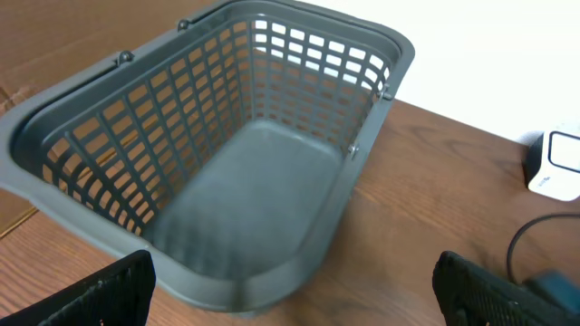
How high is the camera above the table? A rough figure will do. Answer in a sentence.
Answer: The camera is at 46 cm.
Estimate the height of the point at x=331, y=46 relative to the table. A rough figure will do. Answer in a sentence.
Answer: Its height is 22 cm.
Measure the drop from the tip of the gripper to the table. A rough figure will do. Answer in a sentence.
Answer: I'd estimate 37 cm.
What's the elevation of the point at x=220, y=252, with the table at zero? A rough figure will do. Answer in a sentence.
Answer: Its height is 2 cm.
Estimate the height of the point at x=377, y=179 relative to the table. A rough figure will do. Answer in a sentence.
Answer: Its height is 0 cm.
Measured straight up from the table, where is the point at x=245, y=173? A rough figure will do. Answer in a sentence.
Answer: It's 2 cm up.
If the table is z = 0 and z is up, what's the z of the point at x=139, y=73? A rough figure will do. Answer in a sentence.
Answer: It's 25 cm up.
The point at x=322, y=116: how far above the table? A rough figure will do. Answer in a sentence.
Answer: Its height is 8 cm.
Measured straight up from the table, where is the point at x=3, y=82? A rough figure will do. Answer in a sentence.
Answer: Its height is 21 cm.
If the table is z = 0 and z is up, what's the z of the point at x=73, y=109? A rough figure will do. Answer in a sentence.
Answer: It's 26 cm up.
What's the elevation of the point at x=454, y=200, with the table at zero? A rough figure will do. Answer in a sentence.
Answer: Its height is 0 cm.
